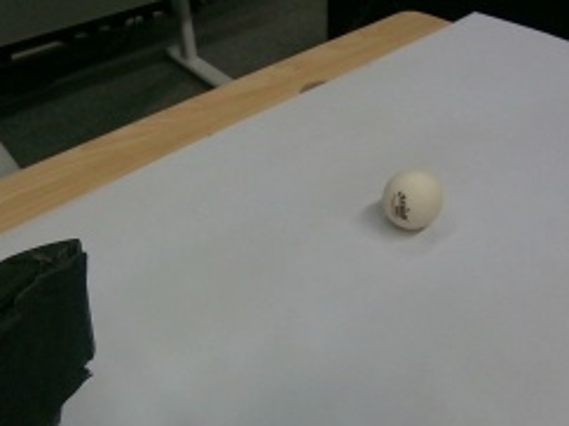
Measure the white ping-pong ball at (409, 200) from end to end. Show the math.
Real size ≈ 3.8 cm
Edge pixels: (382, 200), (441, 200)
Apparent size = 441 − 382 = 59 px
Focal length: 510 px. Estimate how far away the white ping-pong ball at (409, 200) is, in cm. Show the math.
Depth = focal length × real size / apparent size = 510 × 3.8 / 59 = 32.8 cm
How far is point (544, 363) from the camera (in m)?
0.275
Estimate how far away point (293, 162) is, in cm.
40.9
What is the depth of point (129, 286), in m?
0.315
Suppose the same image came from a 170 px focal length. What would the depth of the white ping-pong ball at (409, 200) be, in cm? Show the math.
Depth = focal length × real size / apparent size = 170 × 3.8 / 59 = 10.9 cm
